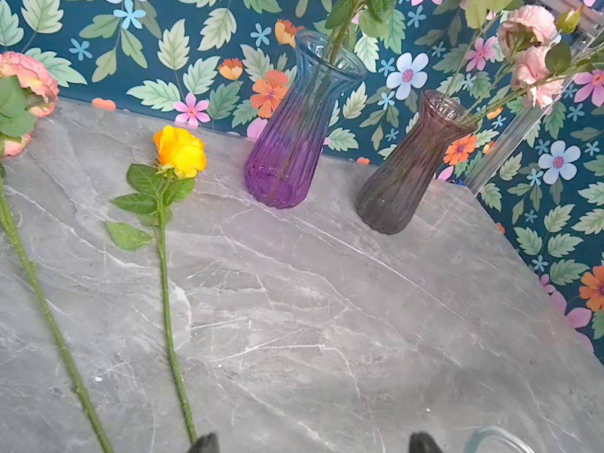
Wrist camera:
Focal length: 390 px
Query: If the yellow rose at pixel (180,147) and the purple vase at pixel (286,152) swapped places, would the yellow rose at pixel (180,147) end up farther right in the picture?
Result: yes
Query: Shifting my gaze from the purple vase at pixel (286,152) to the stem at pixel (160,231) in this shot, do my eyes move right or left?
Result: left
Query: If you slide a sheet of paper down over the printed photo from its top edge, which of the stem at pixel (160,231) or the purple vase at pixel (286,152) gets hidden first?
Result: the purple vase
